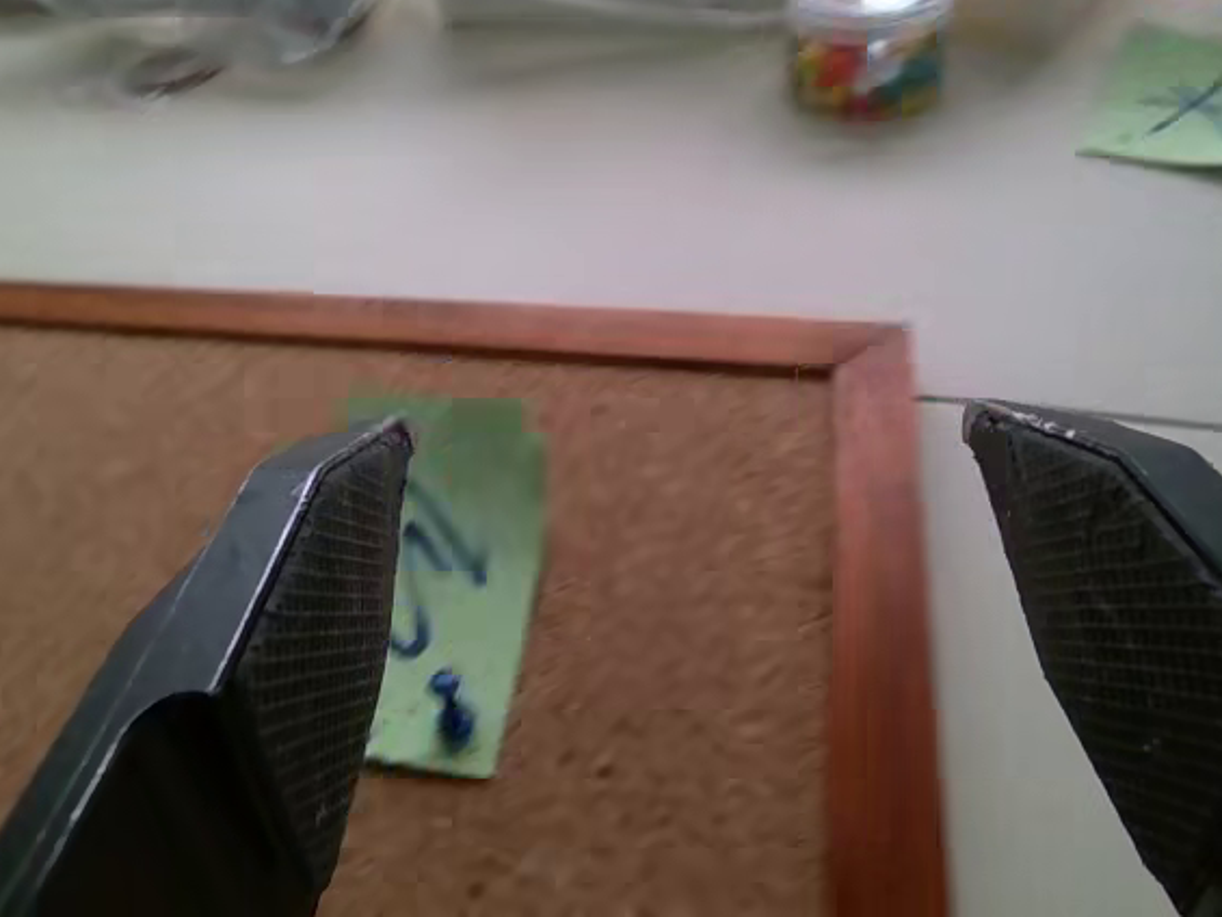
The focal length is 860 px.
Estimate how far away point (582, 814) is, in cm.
14.1
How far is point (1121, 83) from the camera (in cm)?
30.8
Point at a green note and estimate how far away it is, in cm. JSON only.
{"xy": [1188, 100], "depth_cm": 29.5}
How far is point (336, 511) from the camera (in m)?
0.076
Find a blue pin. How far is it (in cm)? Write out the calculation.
Location: (453, 721)
Edge pixels: (445, 668), (462, 749)
Span in pixels = √((462 - 445)² + (749 - 668)²) = 83 px
Physical span ≈ 1.4 cm
Distance = focal length · physical span / span in pixels = 860 · 1.4 / 83 = 14.5 cm
